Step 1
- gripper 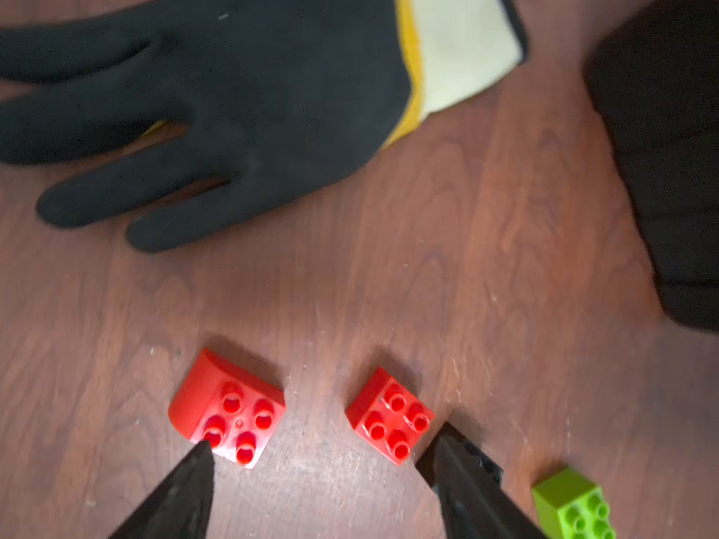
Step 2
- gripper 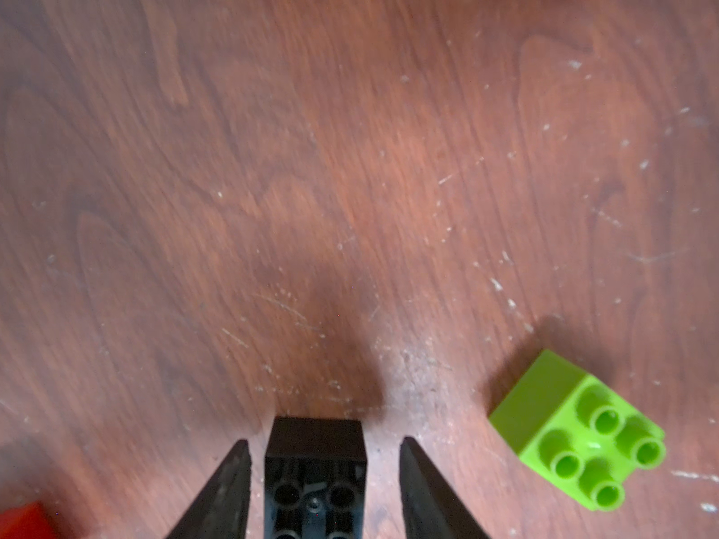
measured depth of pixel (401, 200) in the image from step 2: 10.2 cm
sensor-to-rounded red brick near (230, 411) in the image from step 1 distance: 12.6 cm
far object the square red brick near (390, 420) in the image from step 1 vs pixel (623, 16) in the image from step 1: Pixel (623, 16) in the image from step 1
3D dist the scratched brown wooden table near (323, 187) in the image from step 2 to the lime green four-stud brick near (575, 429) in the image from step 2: 10.4 cm
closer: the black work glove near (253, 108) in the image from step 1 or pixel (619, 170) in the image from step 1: The black work glove near (253, 108) in the image from step 1
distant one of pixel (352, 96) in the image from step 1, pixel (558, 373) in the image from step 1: Pixel (558, 373) in the image from step 1
